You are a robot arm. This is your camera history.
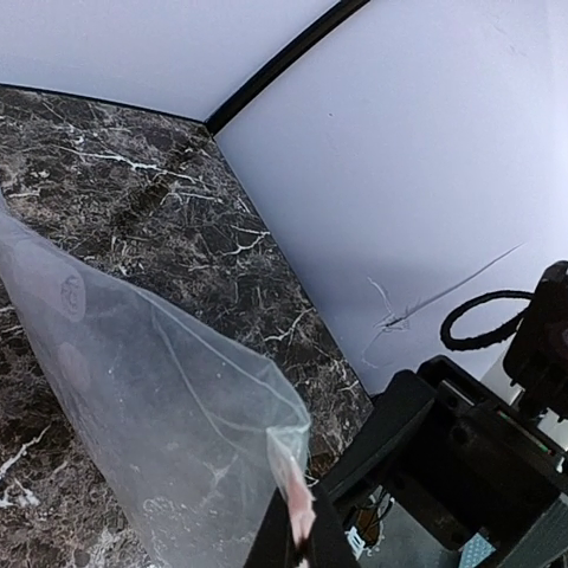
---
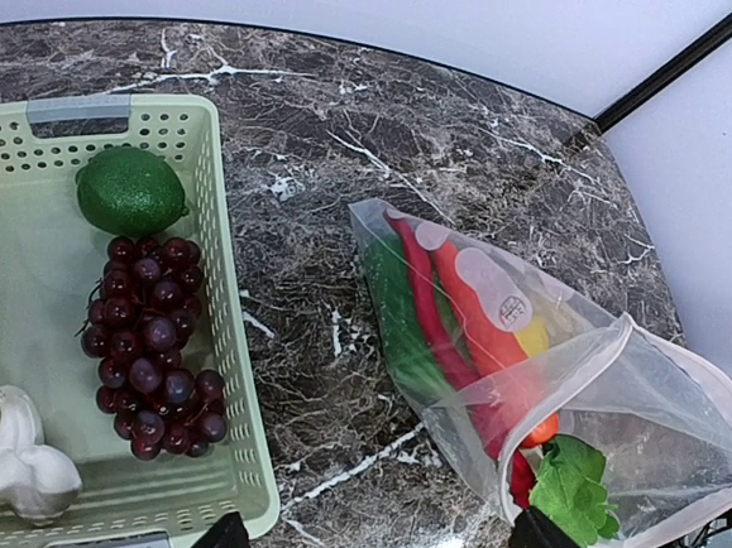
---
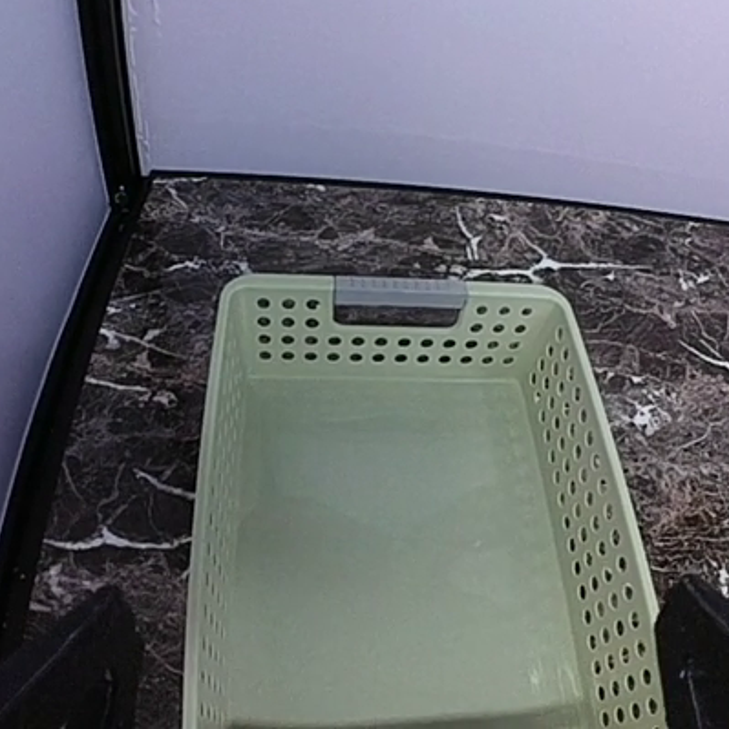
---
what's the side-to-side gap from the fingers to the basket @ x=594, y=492 108 millimetres to the right
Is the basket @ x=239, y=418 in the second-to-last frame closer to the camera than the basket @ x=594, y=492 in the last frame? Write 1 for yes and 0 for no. 1
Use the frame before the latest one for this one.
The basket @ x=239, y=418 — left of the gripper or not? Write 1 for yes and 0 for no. 1
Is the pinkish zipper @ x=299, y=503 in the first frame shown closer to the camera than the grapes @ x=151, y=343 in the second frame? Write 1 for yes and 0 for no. 1
